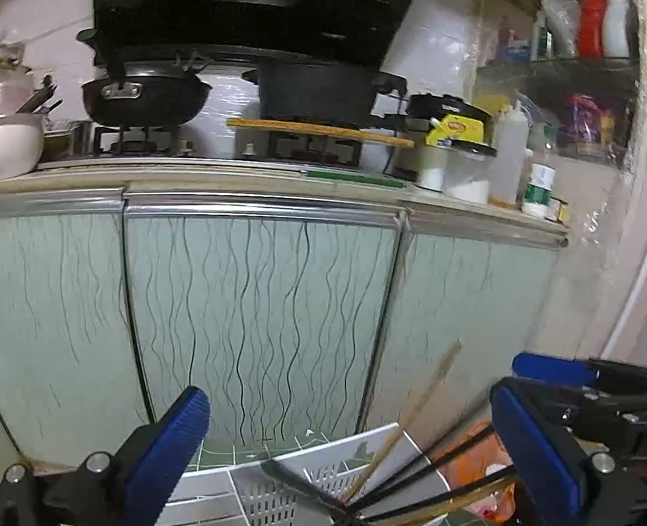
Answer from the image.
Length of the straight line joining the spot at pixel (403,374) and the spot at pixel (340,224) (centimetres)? 34 cm
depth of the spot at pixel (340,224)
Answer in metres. 0.55 m
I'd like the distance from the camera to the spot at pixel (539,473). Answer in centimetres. 6 cm
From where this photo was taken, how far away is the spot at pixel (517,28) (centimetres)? 82 cm
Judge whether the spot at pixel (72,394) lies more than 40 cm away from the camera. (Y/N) Y
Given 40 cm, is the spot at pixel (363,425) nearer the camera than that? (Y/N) N
